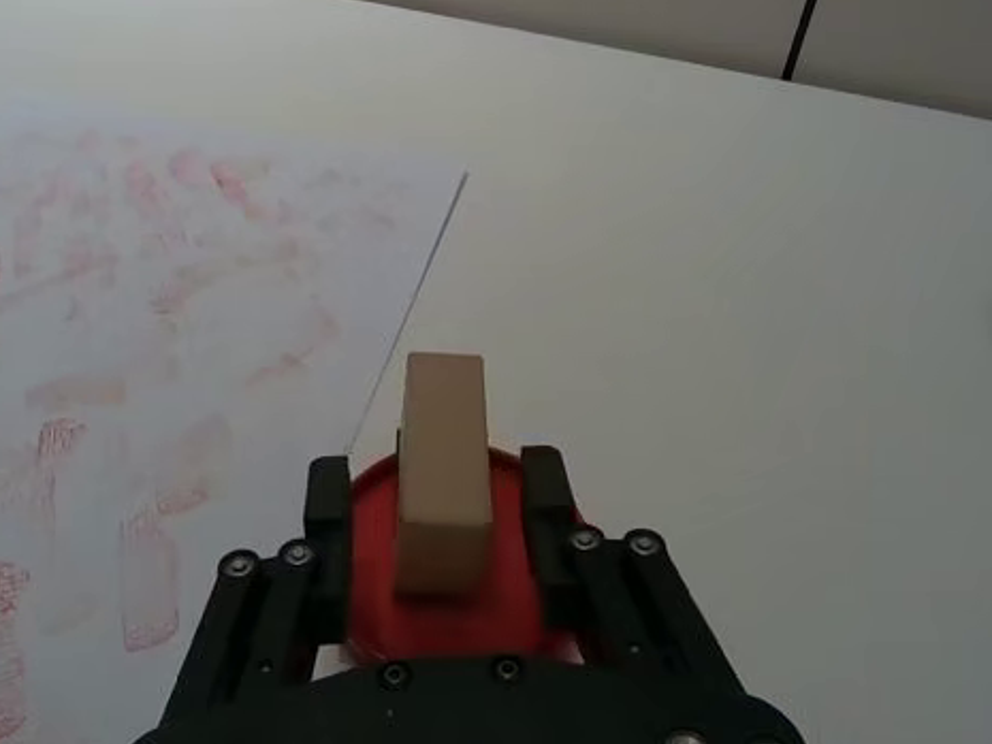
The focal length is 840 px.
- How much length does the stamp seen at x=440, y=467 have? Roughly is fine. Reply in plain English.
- The estimated length of the stamp seen at x=440, y=467 is 0.05 m.
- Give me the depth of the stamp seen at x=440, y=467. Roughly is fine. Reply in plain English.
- The z-distance from the camera to the stamp seen at x=440, y=467 is 0.16 m.
